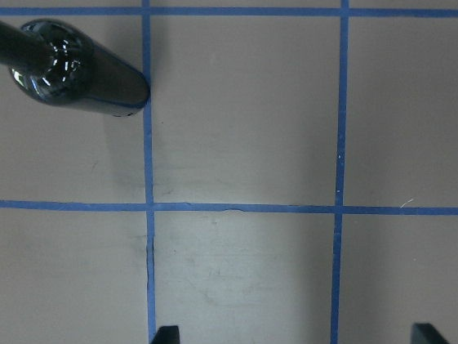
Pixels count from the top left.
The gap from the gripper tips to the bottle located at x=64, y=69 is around 27.5 centimeters.
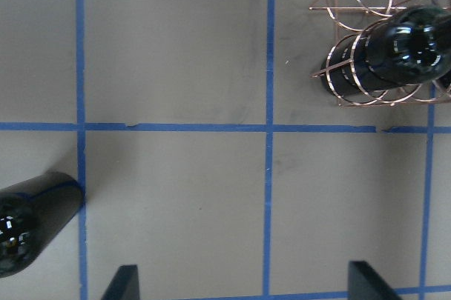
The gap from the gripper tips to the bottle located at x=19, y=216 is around 21.4 centimeters.
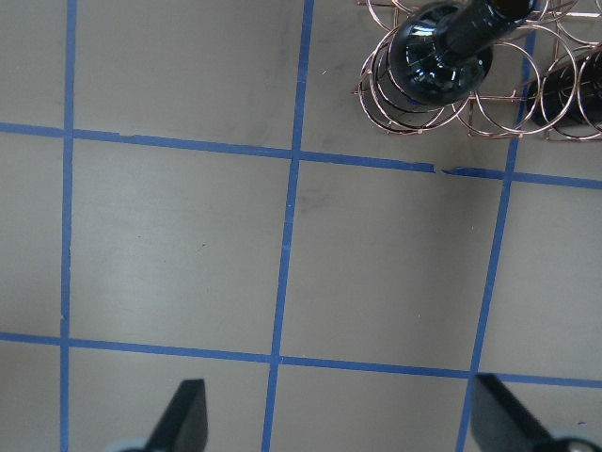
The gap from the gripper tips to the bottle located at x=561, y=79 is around 36.7 centimeters.
